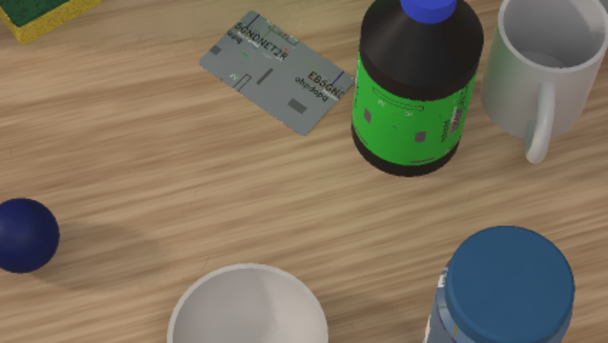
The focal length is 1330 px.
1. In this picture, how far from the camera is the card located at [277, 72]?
around 84.2 centimetres
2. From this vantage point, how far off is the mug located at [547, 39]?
around 83.5 centimetres
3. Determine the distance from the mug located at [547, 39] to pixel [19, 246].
around 34.8 centimetres
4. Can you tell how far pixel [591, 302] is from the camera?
around 77.1 centimetres
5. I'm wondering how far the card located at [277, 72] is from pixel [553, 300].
around 29.4 centimetres
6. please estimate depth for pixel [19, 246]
around 74.0 centimetres
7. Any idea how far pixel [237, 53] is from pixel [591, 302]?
around 27.0 centimetres
